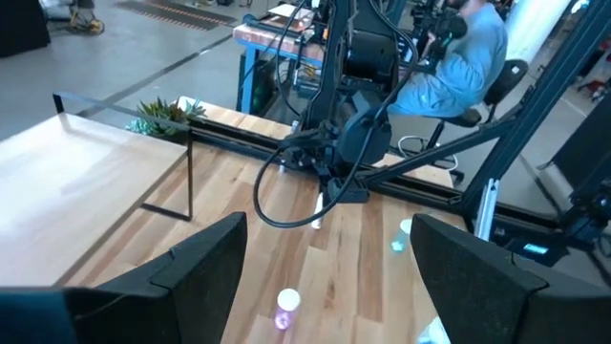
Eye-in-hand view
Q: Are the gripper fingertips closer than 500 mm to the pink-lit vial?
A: Yes.
